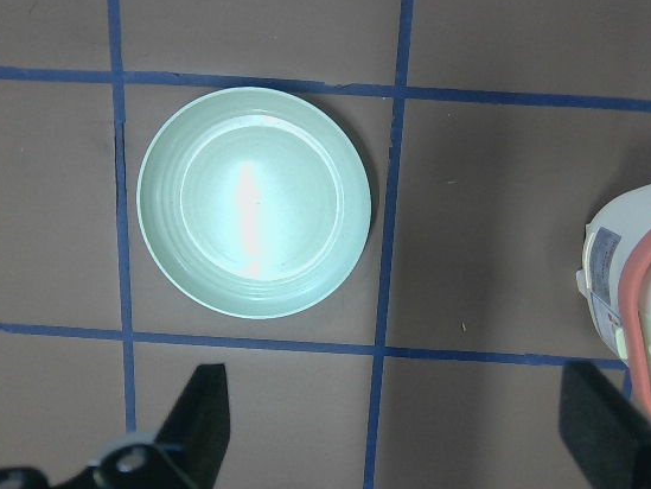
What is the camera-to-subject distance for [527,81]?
18.18 inches

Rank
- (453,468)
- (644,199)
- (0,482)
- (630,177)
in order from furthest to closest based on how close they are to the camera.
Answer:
1. (453,468)
2. (630,177)
3. (644,199)
4. (0,482)

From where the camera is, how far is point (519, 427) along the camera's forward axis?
1.693 feet

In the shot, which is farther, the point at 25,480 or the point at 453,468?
the point at 453,468

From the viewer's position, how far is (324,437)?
1.739 feet

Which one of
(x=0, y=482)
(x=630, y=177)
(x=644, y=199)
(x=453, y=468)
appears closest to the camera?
(x=0, y=482)

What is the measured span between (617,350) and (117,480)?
401 millimetres

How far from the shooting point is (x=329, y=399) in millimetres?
523

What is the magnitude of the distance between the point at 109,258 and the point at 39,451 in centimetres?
21.3

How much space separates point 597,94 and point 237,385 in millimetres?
416

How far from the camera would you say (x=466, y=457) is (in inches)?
20.66

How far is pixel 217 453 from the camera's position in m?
0.13

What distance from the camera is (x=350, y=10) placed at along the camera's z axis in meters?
0.46

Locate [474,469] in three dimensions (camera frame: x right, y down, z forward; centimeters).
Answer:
(14.5, 21.8, 52.6)

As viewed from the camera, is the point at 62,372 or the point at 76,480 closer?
the point at 76,480

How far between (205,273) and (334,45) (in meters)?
0.23

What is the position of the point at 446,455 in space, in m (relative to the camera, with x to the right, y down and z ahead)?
(0.117, 0.203, 0.525)

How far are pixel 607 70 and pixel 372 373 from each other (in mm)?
338

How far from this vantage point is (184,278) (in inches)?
19.70

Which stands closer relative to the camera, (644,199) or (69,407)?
(644,199)

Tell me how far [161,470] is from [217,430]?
0.03 m

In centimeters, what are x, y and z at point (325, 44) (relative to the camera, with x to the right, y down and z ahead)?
(0.0, -17.1, 46.7)

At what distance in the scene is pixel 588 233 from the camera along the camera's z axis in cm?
47.3
